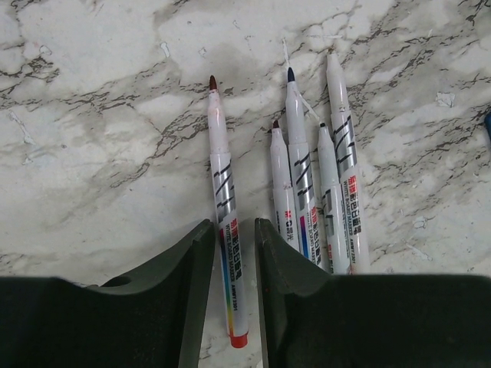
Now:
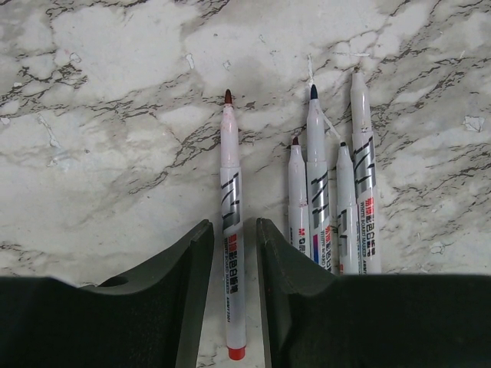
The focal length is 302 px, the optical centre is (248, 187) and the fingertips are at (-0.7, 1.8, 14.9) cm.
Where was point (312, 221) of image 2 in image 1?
[298, 203]
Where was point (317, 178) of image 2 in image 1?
[300, 159]
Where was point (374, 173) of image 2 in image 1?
[354, 152]
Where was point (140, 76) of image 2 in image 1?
[115, 66]
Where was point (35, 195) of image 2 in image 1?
[11, 195]
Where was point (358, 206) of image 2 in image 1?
[341, 185]
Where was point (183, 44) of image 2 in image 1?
[157, 33]
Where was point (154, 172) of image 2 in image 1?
[135, 163]
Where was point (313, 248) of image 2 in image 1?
[300, 230]
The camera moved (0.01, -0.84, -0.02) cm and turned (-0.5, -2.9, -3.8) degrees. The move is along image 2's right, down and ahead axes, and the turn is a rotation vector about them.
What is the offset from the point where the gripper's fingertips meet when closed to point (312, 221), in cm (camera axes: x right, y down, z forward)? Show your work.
In image 1: (298, 203)
Lens distortion: small
With the camera's turn undone = (298, 203) rotated by (0.5, 2.9, 3.8) degrees = (313, 204)
Shift in y = 204 - 221 = -17 px
Pixels from centre = 204 - 187 = 17 px
Depth = (focal length * move down - pixels from centre * move ahead) / shift = (302 * (-0.84) - 17 * (-0.02)) / (-17) = (-253.68 - (-0.34)) / (-17) = -253.34 / (-17) = 14.9 cm
Right of the camera = (x - centre x) * depth / focal length = (312 - 248) * 14.9 / 302 = 3.2 cm
Down from the camera = (y - centre y) * depth / focal length = (221 - 187) * 14.9 / 302 = 1.7 cm
Offset = (right, down, depth) - fingertips = (3.2, 1.7, 14.9) - (-0.7, 1.8, 14.9) = (3.9, -0.1, 0.0) cm
Is that point where the fingertips would close? maybe
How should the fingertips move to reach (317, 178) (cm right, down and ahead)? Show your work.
In image 1: (300, 159)
Lens distortion: small
With the camera's turn undone = (300, 159) rotated by (0.5, 2.9, 3.8) degrees = (318, 160)
Shift in y = 160 - 178 = -18 px
Pixels from centre = 160 - 187 = -27 px
Depth = (focal length * move down - pixels from centre * move ahead) / shift = (302 * (-0.84) - (-27) * (-0.02)) / (-18) = (-253.68 - 0.54) / (-18) = -254.22 / (-18) = 14.1 cm
Right of the camera = (x - centre x) * depth / focal length = (317 - 248) * 14.1 / 302 = 3.2 cm
Down from the camera = (y - centre y) * depth / focal length = (178 - 187) * 14.1 / 302 = -0.4 cm
Offset = (right, down, depth) - fingertips = (3.2, -0.4, 14.1) - (-0.7, 1.8, 14.9) = (3.9, -2.2, -0.8) cm
Is that point where the fingertips would close? no
